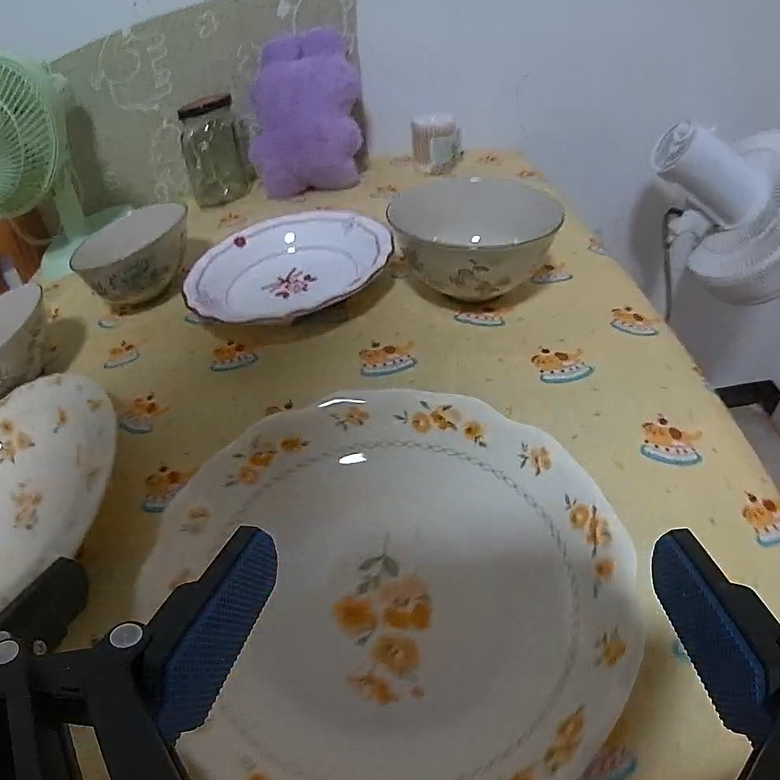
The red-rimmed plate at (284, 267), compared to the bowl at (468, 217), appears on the left side in the image.
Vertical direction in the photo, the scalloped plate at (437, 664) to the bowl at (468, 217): up.
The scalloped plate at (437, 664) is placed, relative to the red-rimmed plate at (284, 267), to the right in this shot.
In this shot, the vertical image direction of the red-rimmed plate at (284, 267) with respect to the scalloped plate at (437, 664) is up.
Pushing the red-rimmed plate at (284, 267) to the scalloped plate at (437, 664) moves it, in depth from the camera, closer
